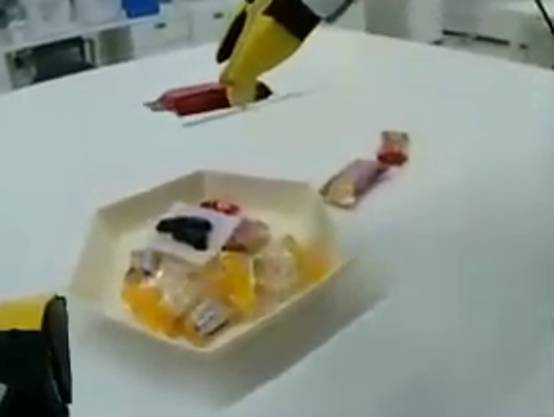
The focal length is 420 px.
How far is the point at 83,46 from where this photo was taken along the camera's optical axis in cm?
304.5

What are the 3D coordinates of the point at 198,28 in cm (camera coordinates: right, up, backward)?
(-53.1, 116.1, -250.0)

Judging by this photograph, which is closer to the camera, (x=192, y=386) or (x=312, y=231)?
(x=192, y=386)

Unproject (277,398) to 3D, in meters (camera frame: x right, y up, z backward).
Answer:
(-0.002, -0.116, -0.233)

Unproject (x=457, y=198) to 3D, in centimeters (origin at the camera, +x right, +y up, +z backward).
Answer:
(18.2, 0.5, -39.4)

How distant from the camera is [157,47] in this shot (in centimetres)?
238.0

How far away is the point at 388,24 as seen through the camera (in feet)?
12.730

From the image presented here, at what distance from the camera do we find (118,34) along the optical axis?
2.418 meters

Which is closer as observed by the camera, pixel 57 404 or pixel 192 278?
pixel 57 404

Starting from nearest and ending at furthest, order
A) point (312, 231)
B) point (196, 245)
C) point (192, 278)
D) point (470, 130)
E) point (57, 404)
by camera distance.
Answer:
point (57, 404) < point (192, 278) < point (196, 245) < point (312, 231) < point (470, 130)

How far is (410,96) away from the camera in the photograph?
2.190 ft

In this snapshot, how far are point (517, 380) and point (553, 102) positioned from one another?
591mm

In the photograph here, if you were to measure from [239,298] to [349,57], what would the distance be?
798mm

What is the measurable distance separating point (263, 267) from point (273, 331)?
4.8cm

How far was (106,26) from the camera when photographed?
2.174m

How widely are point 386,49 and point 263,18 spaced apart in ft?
2.842

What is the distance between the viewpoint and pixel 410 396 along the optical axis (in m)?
0.222

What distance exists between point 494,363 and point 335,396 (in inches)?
4.08

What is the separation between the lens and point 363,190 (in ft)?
1.378

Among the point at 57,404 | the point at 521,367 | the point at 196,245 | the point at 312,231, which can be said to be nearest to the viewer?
the point at 57,404

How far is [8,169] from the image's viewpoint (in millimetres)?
516

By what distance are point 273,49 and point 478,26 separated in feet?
16.561

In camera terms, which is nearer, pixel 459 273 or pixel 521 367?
pixel 521 367
